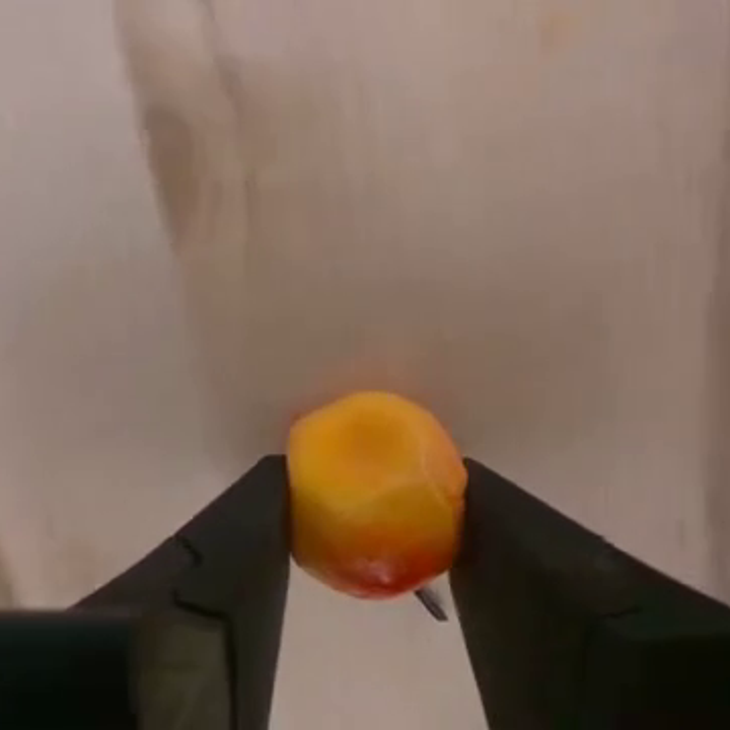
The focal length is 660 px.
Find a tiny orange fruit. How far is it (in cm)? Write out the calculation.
Location: (374, 493)
Edges: (358, 597), (389, 392)
Span in the image = sqrt((389 - 358)^2 + (597 - 392)^2) = 207 px
Actual span ≈ 3.0 cm
Distance = focal length * actual span / span in the image = 660 * 3.0 / 207 = 9.6 cm
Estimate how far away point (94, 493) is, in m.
0.116
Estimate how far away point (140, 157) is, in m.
0.100
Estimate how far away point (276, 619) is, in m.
0.086
